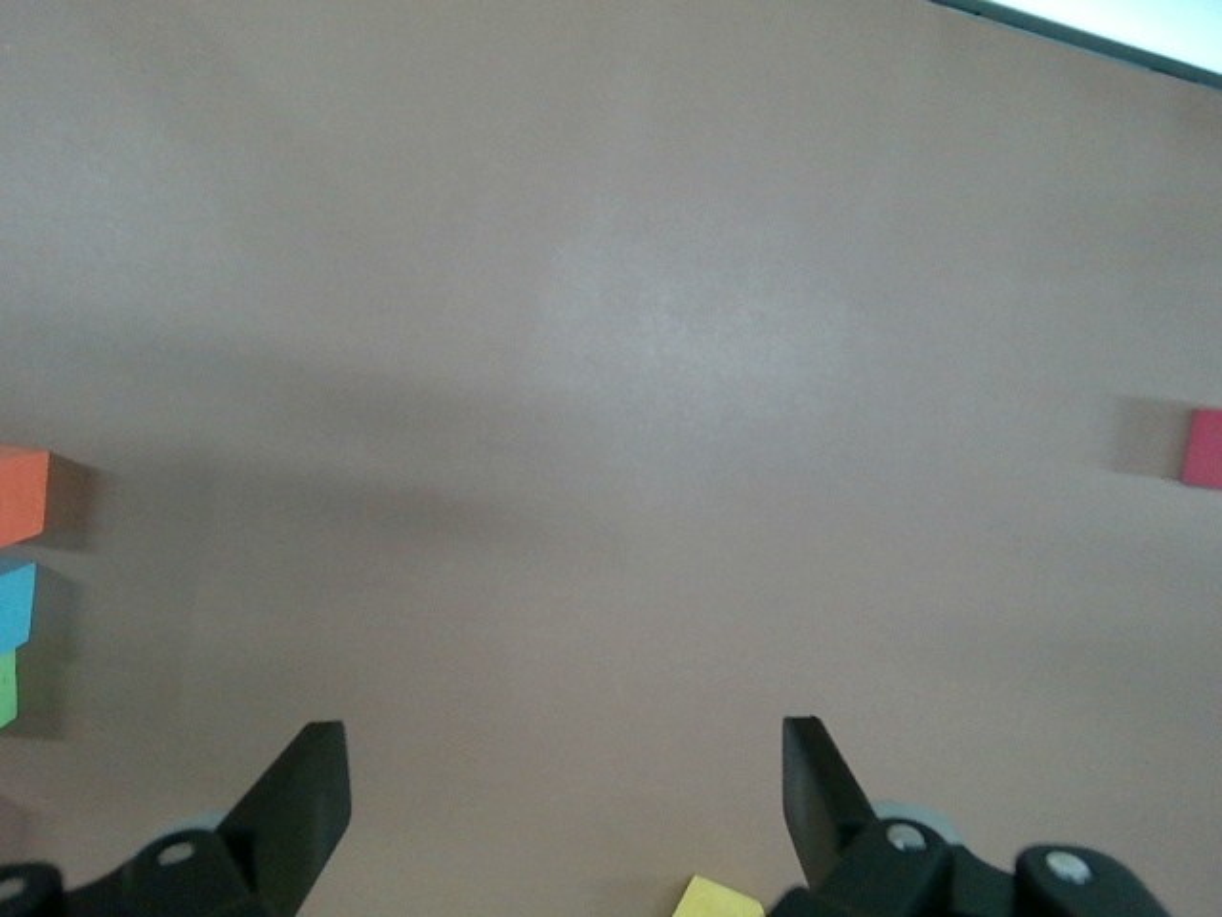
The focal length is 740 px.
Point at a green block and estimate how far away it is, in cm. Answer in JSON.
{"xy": [10, 658], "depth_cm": 51.9}
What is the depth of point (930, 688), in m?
0.594
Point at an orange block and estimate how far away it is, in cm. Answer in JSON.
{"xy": [23, 467], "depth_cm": 48.6}
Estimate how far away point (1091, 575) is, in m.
0.593
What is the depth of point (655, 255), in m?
0.531
